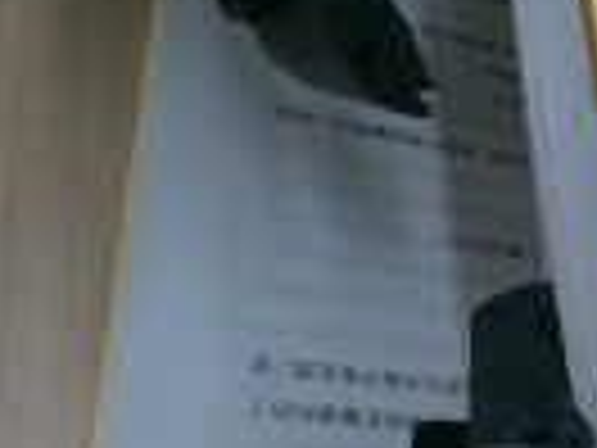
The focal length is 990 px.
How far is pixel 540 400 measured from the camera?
0.079m

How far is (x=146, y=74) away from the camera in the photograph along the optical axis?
0.175 meters

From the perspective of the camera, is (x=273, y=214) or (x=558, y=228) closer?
(x=558, y=228)

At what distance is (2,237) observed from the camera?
15.8cm

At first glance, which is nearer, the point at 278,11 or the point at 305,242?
the point at 278,11

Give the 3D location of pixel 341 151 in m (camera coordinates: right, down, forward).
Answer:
(0.008, -0.013, 0.176)

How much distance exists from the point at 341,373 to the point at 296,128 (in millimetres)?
48

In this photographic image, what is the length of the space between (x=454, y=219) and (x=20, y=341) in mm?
72

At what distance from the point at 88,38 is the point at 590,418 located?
128 millimetres

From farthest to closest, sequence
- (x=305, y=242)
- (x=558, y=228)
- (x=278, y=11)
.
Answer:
(x=305, y=242)
(x=278, y=11)
(x=558, y=228)

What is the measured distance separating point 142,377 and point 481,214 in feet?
0.227

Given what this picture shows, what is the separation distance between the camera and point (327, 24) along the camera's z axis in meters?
0.131

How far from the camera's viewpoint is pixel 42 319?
15.3 centimetres

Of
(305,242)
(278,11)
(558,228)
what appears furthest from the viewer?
(305,242)

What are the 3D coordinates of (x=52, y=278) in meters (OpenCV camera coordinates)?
(-0.035, 0.008, 0.156)

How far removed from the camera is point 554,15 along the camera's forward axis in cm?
10.0

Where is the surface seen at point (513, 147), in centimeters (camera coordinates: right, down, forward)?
(4.1, -1.5, 18.3)

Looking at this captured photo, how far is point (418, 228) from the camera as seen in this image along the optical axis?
171mm

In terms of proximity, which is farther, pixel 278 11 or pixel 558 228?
pixel 278 11

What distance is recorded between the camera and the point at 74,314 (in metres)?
0.152

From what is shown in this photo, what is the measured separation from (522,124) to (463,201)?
22mm

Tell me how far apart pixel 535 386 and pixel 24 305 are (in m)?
0.093

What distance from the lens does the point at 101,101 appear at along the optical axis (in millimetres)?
175
